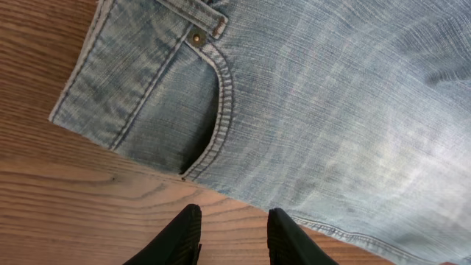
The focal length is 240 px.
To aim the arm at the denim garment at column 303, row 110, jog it 52 mm to the right and 7 mm up.
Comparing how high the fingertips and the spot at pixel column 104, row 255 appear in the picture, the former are higher.
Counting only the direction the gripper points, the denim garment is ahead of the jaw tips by 101 mm.
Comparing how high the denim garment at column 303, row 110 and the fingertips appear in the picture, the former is higher.
